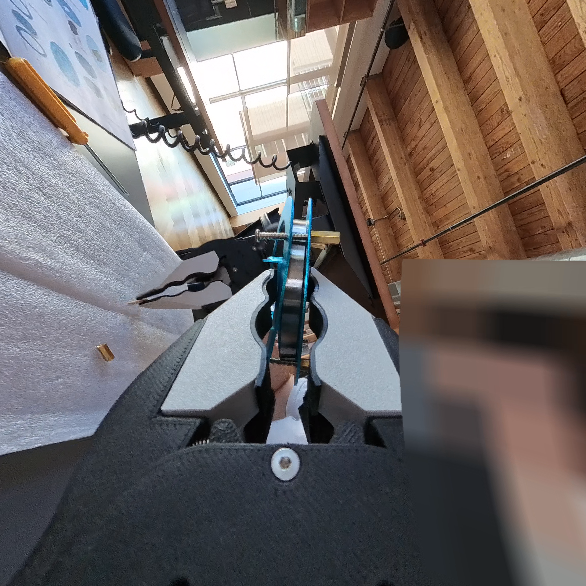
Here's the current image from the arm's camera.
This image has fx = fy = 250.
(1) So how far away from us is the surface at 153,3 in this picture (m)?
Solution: about 0.983 metres
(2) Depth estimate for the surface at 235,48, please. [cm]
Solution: about 303.9 centimetres
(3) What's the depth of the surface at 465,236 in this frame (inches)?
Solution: about 130.0 inches
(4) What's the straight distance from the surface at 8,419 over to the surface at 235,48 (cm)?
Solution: about 427.6 centimetres
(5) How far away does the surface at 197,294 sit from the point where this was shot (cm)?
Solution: about 29.2 centimetres
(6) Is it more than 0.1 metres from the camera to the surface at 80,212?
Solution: yes
